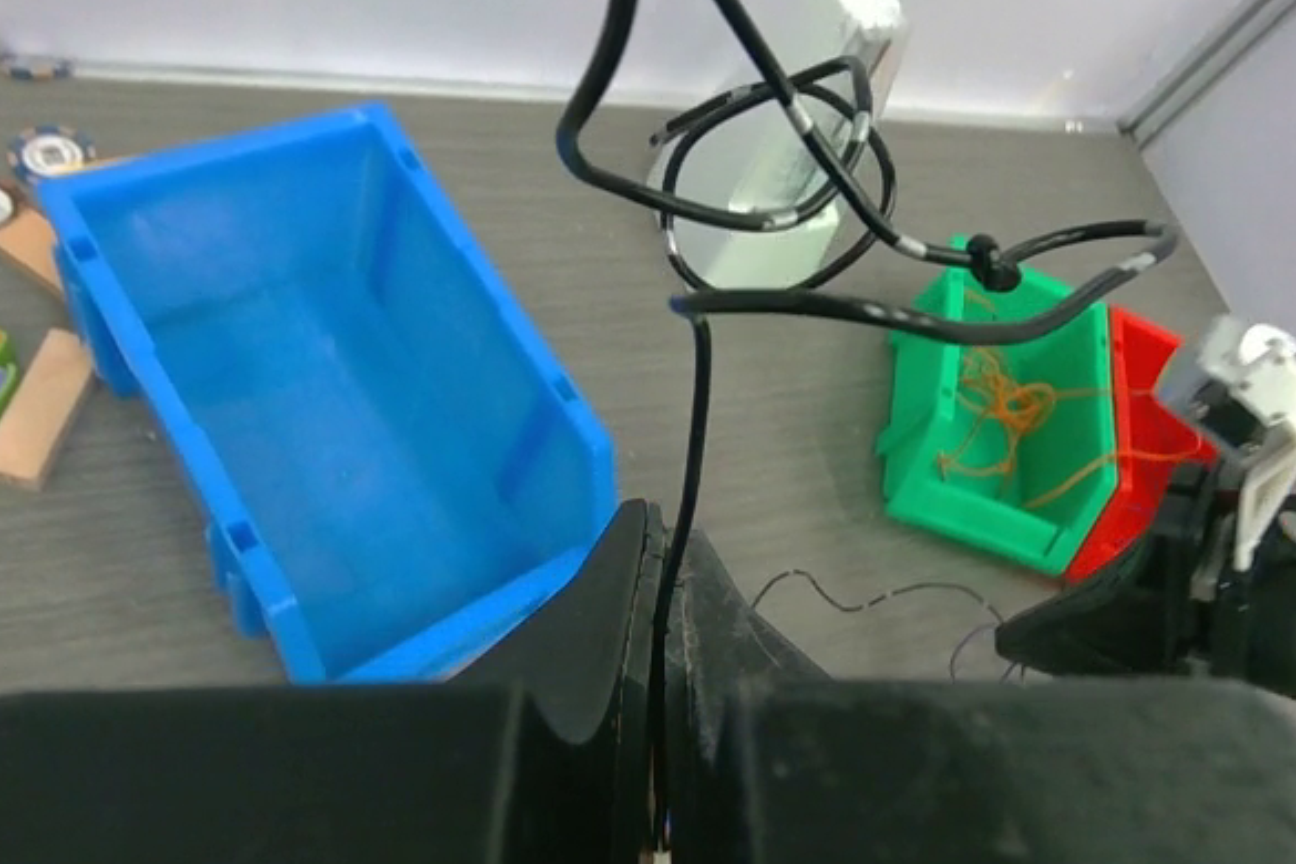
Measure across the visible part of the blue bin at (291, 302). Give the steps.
Physical span ≈ 15.0 cm
Edge pixels: (181, 463), (504, 286)
Apparent span = √((504 - 181)² + (463 - 286)²) = 368 px
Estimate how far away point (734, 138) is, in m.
0.559
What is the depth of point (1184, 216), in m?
0.896
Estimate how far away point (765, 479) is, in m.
0.566
